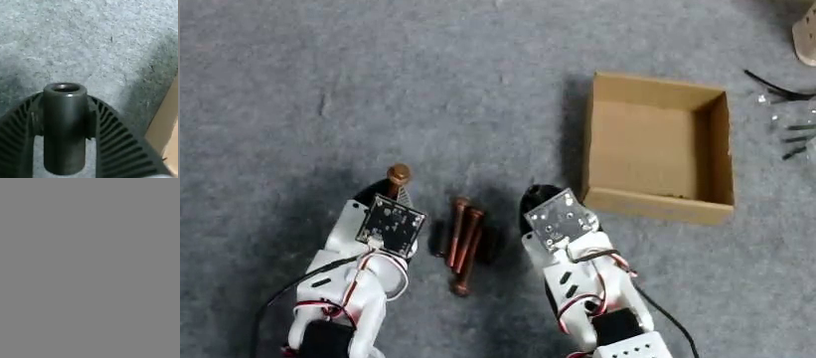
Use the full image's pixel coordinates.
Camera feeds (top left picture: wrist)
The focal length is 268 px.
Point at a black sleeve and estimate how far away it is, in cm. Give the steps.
Position in the image: (65, 127)
Edge pixels: (65, 82), (67, 175)
Apparent span = √((67 − 65)² + (175 − 82)²) = 93 px
True span ≈ 3.8 cm
Distance from the camera = focal length × true span / apparent span = 268 × 3.8 / 93 = 11.0 cm
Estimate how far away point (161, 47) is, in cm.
26.8
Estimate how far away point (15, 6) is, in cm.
23.9
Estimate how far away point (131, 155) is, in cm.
8.8
